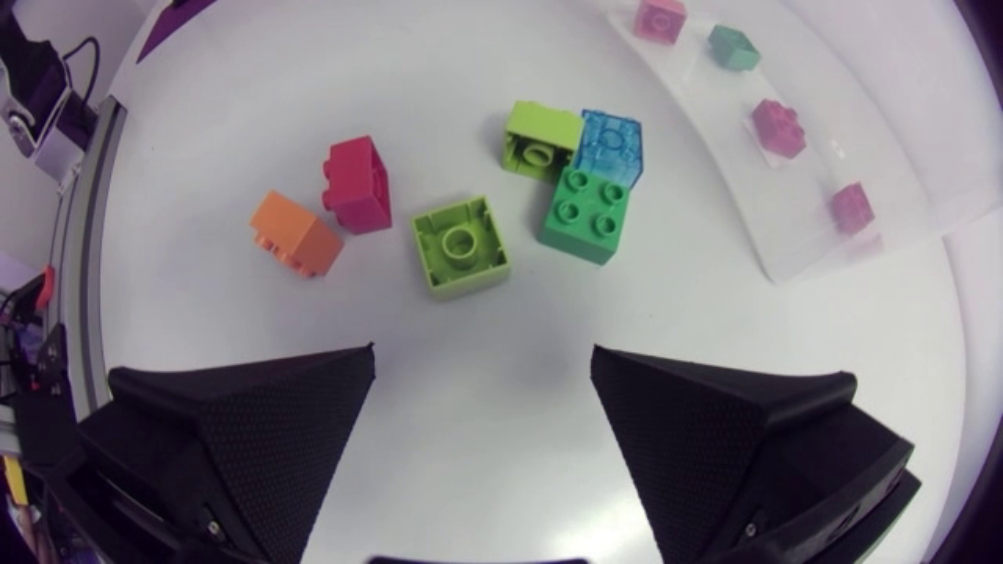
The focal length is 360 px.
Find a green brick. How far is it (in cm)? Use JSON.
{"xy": [461, 249], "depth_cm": 14.4}
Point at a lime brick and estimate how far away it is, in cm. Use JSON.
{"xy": [541, 130], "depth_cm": 14.1}
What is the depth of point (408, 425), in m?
0.135
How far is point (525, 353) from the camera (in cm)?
14.4
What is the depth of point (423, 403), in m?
0.138
